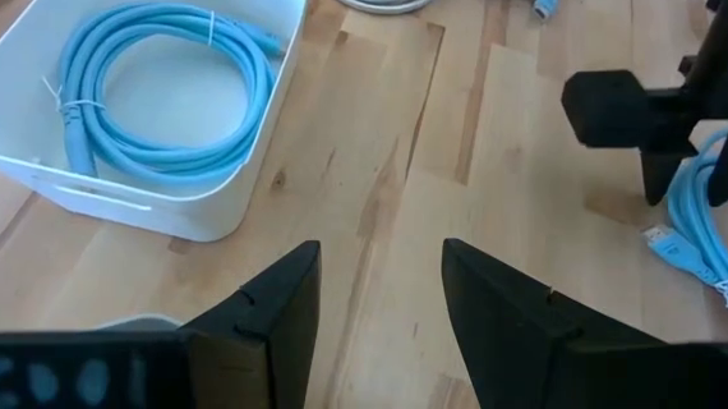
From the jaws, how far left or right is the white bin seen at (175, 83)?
138 mm left, roughly.

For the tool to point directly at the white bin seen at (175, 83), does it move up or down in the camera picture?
Up from the camera's view.

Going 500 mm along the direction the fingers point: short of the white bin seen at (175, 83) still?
No.

